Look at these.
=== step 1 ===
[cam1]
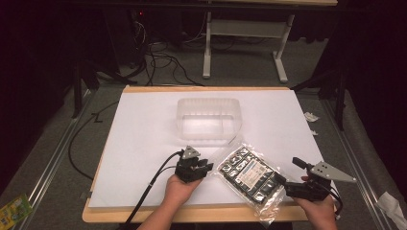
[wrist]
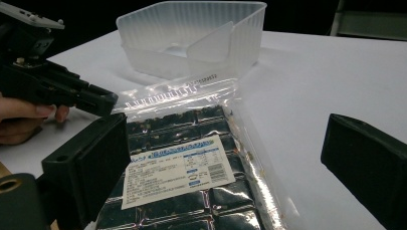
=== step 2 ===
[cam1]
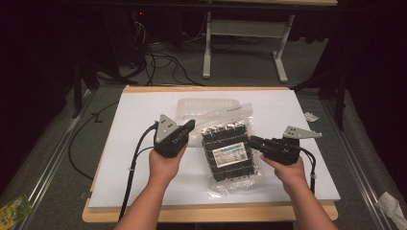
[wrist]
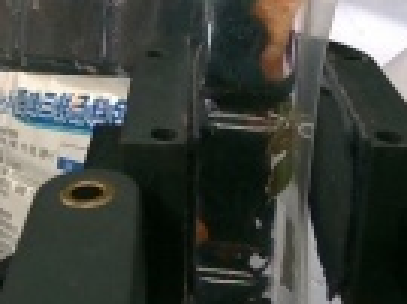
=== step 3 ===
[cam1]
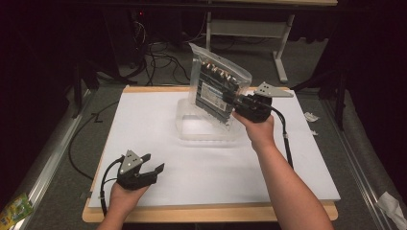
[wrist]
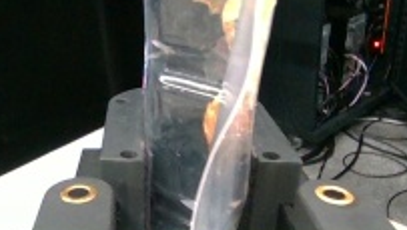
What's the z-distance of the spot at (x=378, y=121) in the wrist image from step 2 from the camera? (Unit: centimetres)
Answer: 8.3 centimetres
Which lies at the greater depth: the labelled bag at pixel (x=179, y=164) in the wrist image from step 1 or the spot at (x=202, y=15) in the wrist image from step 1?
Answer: The spot at (x=202, y=15) in the wrist image from step 1
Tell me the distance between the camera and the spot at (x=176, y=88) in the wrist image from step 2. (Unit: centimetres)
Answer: 9.2 centimetres
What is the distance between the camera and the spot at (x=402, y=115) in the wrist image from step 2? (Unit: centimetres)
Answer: 8.5 centimetres
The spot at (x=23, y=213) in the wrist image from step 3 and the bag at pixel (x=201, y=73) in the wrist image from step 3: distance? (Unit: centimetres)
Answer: 45.7 centimetres
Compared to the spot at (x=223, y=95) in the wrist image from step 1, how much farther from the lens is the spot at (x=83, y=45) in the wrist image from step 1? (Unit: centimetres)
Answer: 28.5 centimetres
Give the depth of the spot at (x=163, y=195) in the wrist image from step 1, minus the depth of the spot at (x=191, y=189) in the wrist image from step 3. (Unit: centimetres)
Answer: 9.6 centimetres
